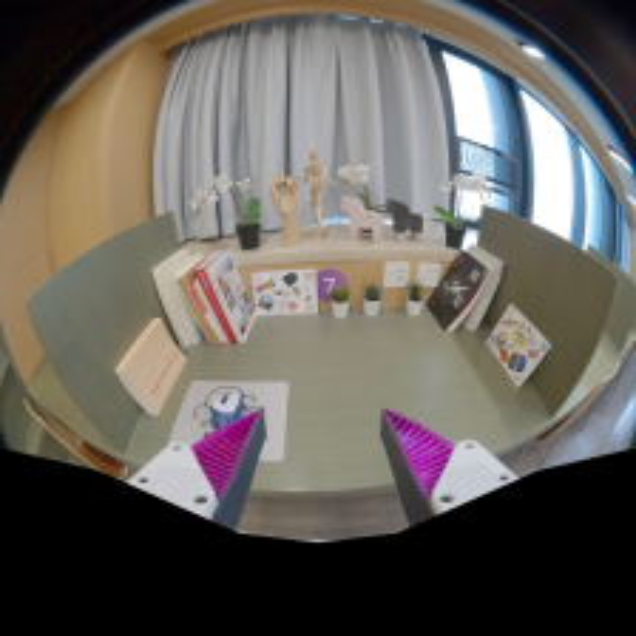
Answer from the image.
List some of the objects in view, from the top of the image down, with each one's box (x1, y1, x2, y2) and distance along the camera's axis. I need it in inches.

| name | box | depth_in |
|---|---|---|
| wooden mannequin figure | [304, 150, 338, 233] | 30.4 |
| white potted orchid | [338, 165, 386, 213] | 30.1 |
| wooden hand model | [270, 173, 301, 247] | 27.3 |
| white potted orchid | [190, 173, 261, 250] | 30.1 |
| white potted orchid | [434, 173, 491, 250] | 28.9 |
| pink horse figurine | [341, 196, 383, 241] | 30.3 |
| black horse figurine | [386, 199, 423, 233] | 30.3 |
| small potted plant | [236, 199, 261, 250] | 29.4 |
| small potted plant | [434, 207, 466, 250] | 29.1 |
| black book | [426, 250, 488, 332] | 27.9 |
| small potted plant | [406, 281, 423, 315] | 30.7 |
| small potted plant | [363, 284, 380, 315] | 30.6 |
| small potted plant | [329, 287, 349, 318] | 30.7 |
| beige box | [116, 318, 185, 415] | 19.7 |

